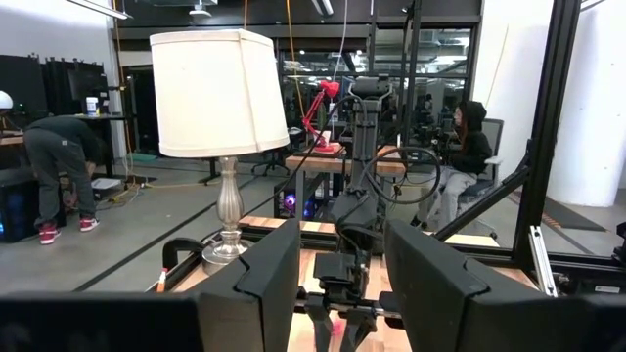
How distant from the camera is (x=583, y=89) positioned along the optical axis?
3302 millimetres

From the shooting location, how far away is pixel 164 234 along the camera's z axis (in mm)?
2884

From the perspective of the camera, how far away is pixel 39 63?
10.766 ft

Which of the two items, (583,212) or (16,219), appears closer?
(16,219)

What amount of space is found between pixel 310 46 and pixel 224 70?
3.504m

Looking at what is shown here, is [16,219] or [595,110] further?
[595,110]

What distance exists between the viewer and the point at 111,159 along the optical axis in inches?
151.43

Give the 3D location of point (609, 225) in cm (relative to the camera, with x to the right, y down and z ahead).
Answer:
(283.2, 44.5, 301.0)

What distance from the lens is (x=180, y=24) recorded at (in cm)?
381.4

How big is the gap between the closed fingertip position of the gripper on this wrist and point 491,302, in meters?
0.059

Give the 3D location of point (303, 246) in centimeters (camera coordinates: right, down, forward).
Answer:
(-2.9, 17.0, 79.7)

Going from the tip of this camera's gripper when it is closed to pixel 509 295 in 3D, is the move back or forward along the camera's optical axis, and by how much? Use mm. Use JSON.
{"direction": "back", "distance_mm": 52}

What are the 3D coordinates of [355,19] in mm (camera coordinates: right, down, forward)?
(455, -1799, 3542)

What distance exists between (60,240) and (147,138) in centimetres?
163.8

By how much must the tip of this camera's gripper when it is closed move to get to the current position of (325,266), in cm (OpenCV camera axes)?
(0.3, 9.3, 29.7)

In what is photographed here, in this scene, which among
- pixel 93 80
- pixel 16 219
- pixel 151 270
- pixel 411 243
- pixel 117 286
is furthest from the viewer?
pixel 93 80

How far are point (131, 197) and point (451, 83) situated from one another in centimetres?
411.9

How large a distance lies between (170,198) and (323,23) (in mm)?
2772

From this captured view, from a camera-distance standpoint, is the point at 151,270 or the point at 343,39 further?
the point at 343,39

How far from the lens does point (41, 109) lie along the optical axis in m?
3.269

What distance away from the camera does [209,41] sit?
49.8 cm

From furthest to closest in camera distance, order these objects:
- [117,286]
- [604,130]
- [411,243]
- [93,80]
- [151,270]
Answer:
[93,80]
[604,130]
[151,270]
[117,286]
[411,243]

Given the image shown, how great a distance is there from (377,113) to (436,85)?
3.564 metres

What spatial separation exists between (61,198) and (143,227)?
2.500ft

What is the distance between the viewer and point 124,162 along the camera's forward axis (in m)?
4.103

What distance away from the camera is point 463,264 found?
0.233 ft

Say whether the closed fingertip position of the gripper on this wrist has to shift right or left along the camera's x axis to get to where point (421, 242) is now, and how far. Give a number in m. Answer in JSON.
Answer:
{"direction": "right", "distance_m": 0.018}
